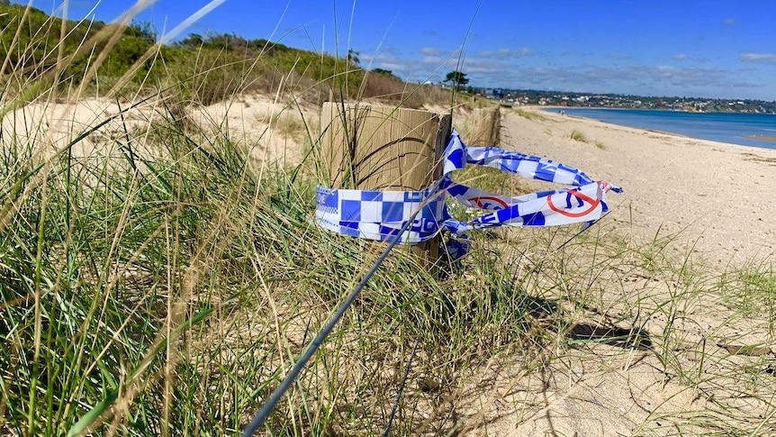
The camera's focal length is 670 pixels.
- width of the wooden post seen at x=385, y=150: 20 cm
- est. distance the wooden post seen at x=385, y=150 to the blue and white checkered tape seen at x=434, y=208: 12 cm
